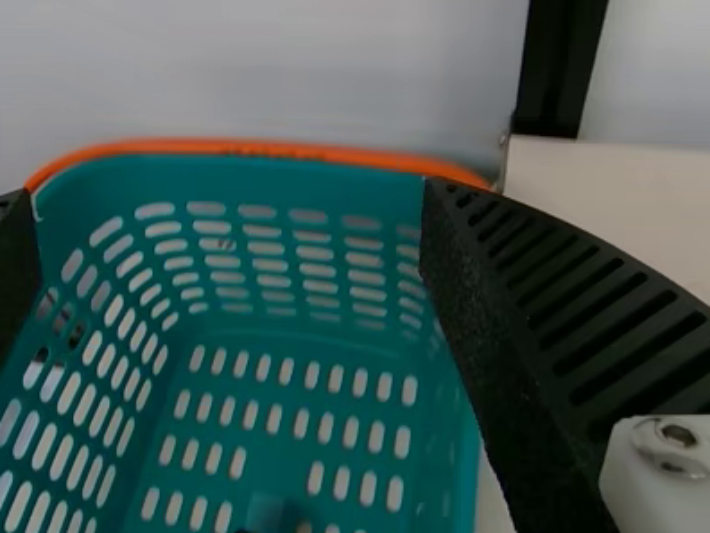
Which of the perforated teal basket at (264, 151) or point (52, 106) is the shorter distance from the camera?
=> perforated teal basket at (264, 151)
What depth does the camera see point (311, 426) at? Give it in centimeters. Just the number.
=> 44.9
Tell me how far it is between point (266, 284) and the perforated teal basket at (264, 151). Give it in centimeters. Just the number.
=> 10.8
How far is point (77, 227) from where the picture was taken? Give it in centimeters. Just the number.
=> 39.5
Where along the depth axis is point (271, 449), counting from the camera? Give it in centimeters. Just the number.
=> 44.3
what is distance of point (431, 112) to the camera
Give it in centimeters. Just the number.
=> 50.1
